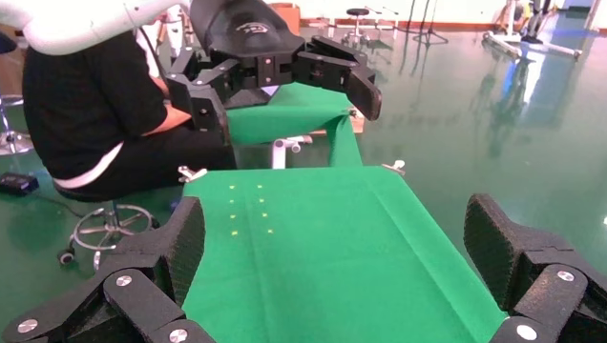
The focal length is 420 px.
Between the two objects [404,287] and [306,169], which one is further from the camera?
[306,169]

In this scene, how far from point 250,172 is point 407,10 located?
4582 millimetres

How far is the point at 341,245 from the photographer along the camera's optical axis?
877 mm

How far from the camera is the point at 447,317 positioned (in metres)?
0.710

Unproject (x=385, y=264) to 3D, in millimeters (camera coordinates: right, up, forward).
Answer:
(163, -186, 822)

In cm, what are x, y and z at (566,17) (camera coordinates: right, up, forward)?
(362.9, 212.6, 570.9)

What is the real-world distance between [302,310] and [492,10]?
215.74 inches

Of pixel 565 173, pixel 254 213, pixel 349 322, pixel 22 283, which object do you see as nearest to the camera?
pixel 349 322

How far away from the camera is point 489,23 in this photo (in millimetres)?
5208

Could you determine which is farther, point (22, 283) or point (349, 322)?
point (22, 283)

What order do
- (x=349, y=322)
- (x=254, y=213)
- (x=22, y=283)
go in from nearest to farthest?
(x=349, y=322) < (x=254, y=213) < (x=22, y=283)

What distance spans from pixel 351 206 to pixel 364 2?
4.525 metres

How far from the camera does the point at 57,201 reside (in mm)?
1968

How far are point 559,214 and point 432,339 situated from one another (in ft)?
5.393

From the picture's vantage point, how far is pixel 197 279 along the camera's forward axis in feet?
2.556

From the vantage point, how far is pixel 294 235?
0.903m

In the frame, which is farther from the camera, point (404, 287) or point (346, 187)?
point (346, 187)

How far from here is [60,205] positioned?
1947 millimetres

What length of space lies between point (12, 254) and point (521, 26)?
513.8 centimetres

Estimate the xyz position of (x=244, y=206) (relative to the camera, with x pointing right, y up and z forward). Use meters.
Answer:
(-0.141, -0.084, 1.003)

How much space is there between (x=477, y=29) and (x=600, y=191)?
144.16 inches

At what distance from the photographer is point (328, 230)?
0.921 m

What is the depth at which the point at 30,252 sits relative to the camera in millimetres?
1664
